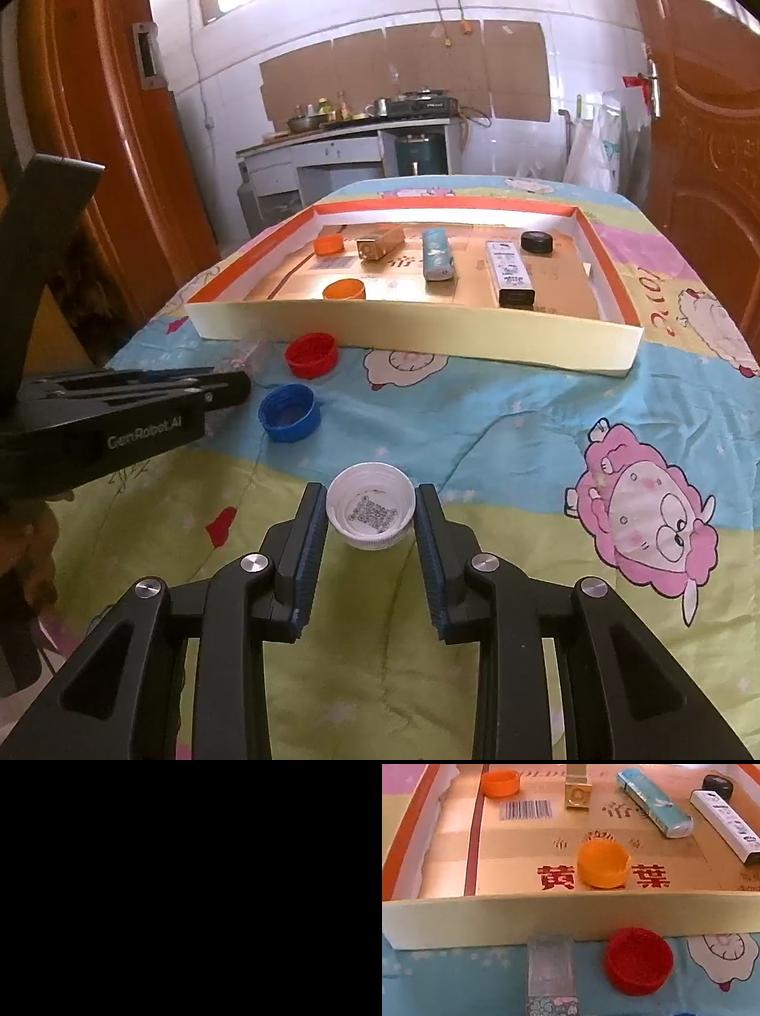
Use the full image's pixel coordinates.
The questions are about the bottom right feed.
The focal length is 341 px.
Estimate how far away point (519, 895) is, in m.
0.133
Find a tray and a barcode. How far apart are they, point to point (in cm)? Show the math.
Tray: at (613, 919), depth ≈ 14.9 cm
Barcode: at (527, 810), depth ≈ 22.4 cm
Difference in the image plane ≈ 9.2 cm
Depth difference = 22.4 - 14.9 = 7.5 cm
Total distance = √(difference in the image plane² + depth difference²) = √(9.2² + 7.5²) = 11.9 cm
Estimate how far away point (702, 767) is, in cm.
30.4
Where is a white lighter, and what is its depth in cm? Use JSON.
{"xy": [729, 827], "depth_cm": 21.2}
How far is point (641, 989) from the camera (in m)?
0.141
